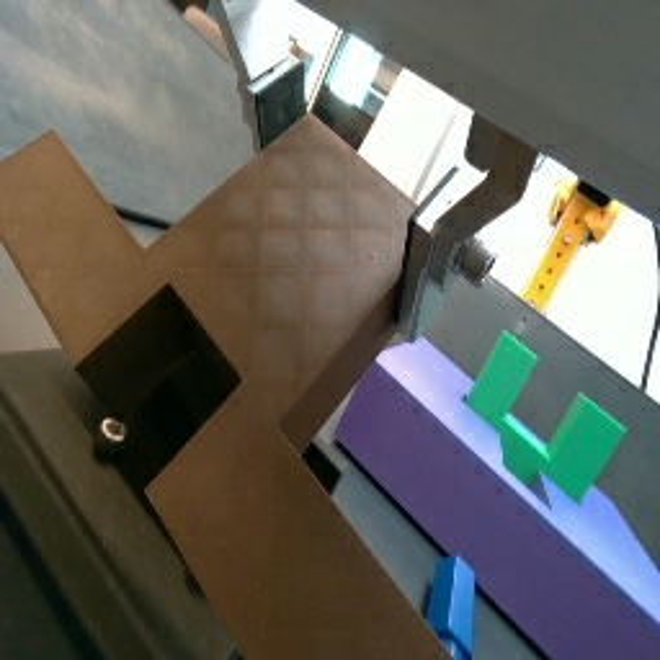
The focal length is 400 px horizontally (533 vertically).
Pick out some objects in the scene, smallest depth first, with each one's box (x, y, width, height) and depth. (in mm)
- blue plastic block: [425, 554, 49, 106], 173 mm
- purple box: [338, 340, 322, 320], 223 mm
- green U-shaped block: [467, 333, 159, 170], 304 mm

